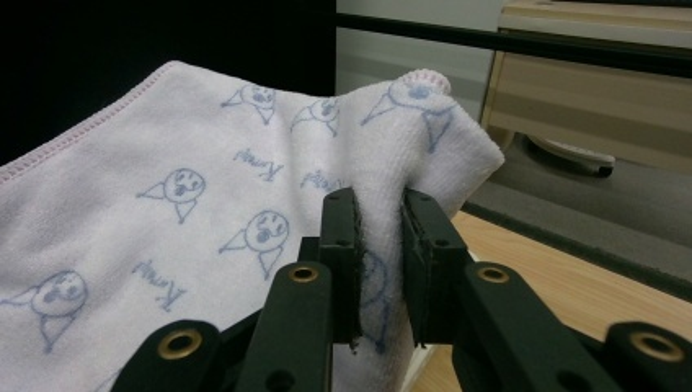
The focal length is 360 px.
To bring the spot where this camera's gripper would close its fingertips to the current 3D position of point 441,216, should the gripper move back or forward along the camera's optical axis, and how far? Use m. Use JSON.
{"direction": "back", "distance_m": 0.026}

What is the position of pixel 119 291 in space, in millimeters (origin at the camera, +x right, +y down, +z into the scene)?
(-73, 31, 113)

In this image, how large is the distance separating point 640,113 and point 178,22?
1.334 m

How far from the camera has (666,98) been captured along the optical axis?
101.4 cm

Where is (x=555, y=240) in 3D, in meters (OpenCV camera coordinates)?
(0.756, 0.163, 1.268)

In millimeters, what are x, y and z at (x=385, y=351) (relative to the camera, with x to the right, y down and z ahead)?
(10, 40, 90)

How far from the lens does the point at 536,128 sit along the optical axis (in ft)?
4.150

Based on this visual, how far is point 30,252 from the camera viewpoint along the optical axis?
116mm

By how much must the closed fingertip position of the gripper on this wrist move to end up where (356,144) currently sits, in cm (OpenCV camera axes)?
(-0.5, -2.3, 0.4)

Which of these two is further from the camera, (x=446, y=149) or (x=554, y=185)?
(x=554, y=185)

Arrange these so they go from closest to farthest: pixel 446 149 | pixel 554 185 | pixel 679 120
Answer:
pixel 446 149 < pixel 679 120 < pixel 554 185

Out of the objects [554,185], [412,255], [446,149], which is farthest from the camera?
[554,185]

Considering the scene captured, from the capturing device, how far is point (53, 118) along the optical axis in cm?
73.0

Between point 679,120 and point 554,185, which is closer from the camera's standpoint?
point 679,120

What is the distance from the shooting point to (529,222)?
1347mm

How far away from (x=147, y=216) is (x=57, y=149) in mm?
49

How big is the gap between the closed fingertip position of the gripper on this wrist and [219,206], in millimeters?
61

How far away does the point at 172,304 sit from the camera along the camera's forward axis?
106 millimetres

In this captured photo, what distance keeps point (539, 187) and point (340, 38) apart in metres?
1.064

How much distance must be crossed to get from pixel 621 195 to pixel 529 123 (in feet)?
1.961

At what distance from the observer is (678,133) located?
103.7cm

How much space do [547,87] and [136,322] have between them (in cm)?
136.3

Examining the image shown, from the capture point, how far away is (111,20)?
2.467ft

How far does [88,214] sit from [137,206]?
0.053 ft

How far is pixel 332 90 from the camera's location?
1472mm

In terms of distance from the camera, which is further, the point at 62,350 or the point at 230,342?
the point at 62,350

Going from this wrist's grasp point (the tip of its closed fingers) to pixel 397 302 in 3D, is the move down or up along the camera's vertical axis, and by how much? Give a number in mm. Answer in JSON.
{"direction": "down", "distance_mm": 21}
